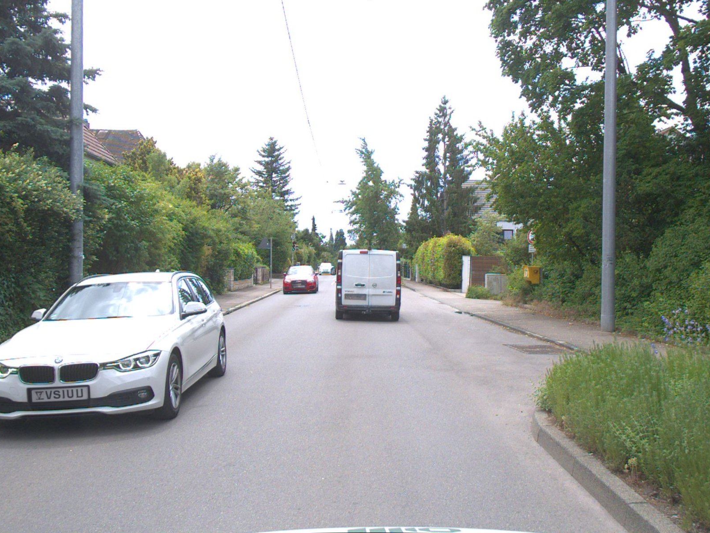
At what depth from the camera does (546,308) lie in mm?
22249

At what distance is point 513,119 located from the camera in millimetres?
22911

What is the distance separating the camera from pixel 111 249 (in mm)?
18575

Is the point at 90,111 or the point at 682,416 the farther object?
the point at 90,111

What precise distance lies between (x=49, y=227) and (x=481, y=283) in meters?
31.1

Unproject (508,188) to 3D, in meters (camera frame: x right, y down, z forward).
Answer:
(4.88, -2.37, 22.72)

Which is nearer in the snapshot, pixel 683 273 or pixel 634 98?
pixel 683 273

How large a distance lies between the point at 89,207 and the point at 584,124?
12.9 metres

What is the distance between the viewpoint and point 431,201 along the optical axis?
61888 mm

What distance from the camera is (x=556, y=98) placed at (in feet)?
64.8

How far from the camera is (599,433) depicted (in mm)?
5320

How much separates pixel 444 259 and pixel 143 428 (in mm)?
36571

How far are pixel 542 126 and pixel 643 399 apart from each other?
19.7 metres

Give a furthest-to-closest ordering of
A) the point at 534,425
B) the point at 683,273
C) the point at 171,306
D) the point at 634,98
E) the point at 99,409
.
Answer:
the point at 634,98
the point at 683,273
the point at 171,306
the point at 99,409
the point at 534,425

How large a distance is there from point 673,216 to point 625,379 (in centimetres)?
1316

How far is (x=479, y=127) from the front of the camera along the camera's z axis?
76.7ft

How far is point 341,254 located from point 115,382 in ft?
41.8

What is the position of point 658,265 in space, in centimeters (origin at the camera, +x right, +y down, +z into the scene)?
(672, -2, 1577)

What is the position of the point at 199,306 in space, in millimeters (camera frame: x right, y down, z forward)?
(-1905, 463, 8841)

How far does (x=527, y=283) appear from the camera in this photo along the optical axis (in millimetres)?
25376

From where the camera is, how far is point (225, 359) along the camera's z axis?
405 inches

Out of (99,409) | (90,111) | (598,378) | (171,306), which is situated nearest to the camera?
(598,378)

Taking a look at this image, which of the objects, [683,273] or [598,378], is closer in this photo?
[598,378]
